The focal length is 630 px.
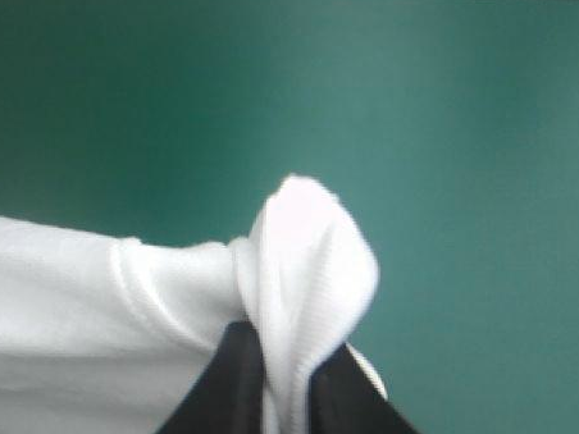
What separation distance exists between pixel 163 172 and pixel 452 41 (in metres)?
0.318

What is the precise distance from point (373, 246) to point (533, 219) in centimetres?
13.6

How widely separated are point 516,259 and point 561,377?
0.318 ft

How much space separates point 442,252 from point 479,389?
0.113 meters

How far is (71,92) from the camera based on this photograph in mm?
641

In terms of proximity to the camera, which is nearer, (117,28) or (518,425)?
(518,425)

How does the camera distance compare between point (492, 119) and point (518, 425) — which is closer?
point (518, 425)

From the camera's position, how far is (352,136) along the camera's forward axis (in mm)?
596

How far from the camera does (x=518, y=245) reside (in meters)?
0.533

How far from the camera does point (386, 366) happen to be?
48.9 cm

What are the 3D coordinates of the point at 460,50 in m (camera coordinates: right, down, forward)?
(0.170, -0.167, 0.637)

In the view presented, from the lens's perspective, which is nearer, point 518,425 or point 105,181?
point 518,425

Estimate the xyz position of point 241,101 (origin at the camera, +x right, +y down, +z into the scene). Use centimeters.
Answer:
(-4.8, -11.5, 62.4)

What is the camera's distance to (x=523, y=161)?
1.875 ft

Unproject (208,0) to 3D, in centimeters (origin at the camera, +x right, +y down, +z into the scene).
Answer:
(-9.0, -24.0, 69.6)

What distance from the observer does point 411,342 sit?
1.632ft

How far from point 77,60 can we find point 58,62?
2.1 cm

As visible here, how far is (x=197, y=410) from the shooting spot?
0.087 m

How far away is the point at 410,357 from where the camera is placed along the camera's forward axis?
1.614 feet

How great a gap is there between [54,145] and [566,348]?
0.483m

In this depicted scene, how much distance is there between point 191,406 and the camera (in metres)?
0.088
